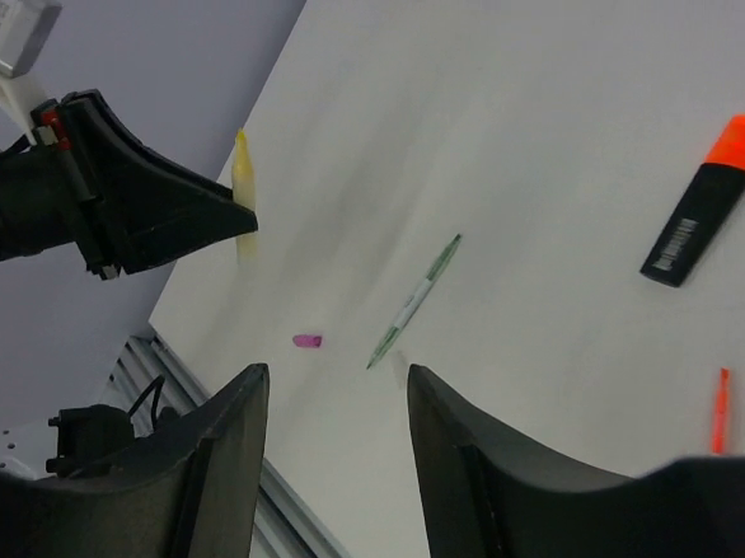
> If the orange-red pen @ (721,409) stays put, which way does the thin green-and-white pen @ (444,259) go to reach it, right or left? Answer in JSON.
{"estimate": "right"}
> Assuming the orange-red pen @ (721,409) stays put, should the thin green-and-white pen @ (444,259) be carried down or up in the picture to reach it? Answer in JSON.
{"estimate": "down"}
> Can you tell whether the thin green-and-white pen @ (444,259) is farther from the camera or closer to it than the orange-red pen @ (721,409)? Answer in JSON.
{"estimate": "farther"}
